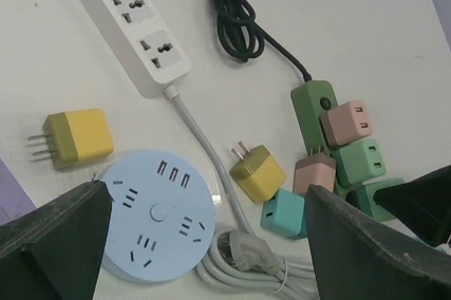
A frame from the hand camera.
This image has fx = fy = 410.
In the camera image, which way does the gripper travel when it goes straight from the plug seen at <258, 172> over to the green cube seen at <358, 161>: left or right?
Right

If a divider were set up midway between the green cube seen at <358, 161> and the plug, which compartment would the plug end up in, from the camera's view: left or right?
Left

